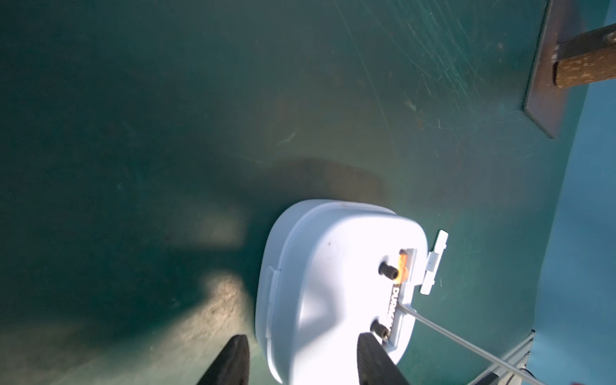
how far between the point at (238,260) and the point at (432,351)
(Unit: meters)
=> 0.251 metres
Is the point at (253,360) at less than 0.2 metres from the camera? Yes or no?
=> Yes
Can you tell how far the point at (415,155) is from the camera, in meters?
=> 0.181 metres
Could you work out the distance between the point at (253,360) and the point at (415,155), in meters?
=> 0.168 metres
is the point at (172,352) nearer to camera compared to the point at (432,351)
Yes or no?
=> Yes
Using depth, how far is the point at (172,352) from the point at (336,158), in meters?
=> 0.122 metres
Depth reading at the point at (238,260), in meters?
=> 0.115 metres
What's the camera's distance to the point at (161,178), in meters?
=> 0.093 metres
